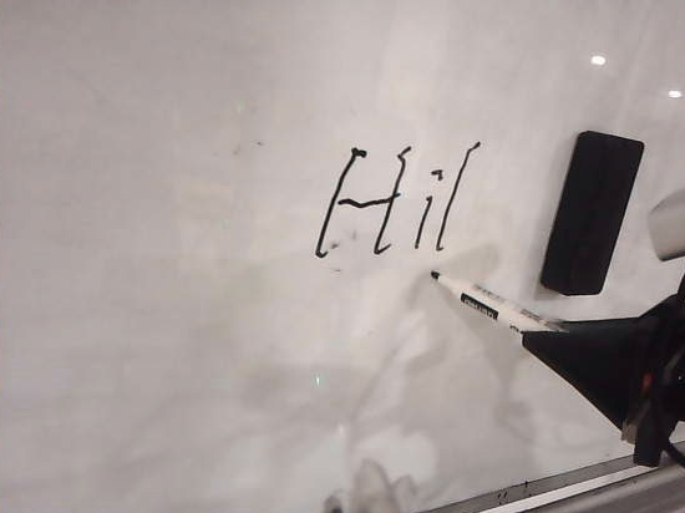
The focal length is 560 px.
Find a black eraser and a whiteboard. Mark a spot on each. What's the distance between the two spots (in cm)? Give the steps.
Black eraser: pixel (604, 164), depth ≈ 42.0 cm
Whiteboard: pixel (203, 374), depth ≈ 32.0 cm
Difference in the image plane ≈ 29.8 cm
Depth difference = 42.0 - 32.0 = 10.0 cm
Distance = √(difference in the image plane² + depth difference²) = √(29.8² + 10.0²) = 31.4 cm
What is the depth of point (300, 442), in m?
0.378
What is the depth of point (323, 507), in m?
0.413
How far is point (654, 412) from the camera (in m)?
0.260
